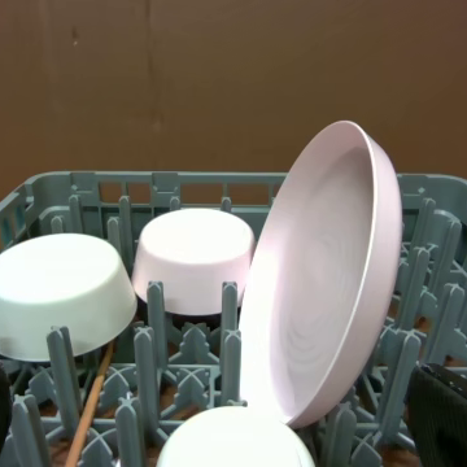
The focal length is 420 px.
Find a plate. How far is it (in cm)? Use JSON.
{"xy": [328, 286], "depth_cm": 26.6}
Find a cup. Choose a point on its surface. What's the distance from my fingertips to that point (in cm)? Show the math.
Where the fingertips would meet: pixel (206, 386), depth ≈ 9.5 cm
Cup: pixel (231, 446), depth ≈ 15.0 cm
Ahead = object depth - fingertip depth = 15.0 - 9.5 = 5.5 cm
Right of the fingertips ≈ 0.9 cm
Down from the fingertips ≈ 4.2 cm
Straight-line distance = sqrt(ahead^2 + right^2 + down^2) = sqrt(5.5^2 + 0.9^2 + 4.2^2) = 7.0 cm
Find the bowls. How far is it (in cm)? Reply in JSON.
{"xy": [56, 299], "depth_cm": 28.0}
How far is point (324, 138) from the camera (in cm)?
26.8
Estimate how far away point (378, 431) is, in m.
0.274
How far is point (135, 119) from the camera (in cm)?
58.1
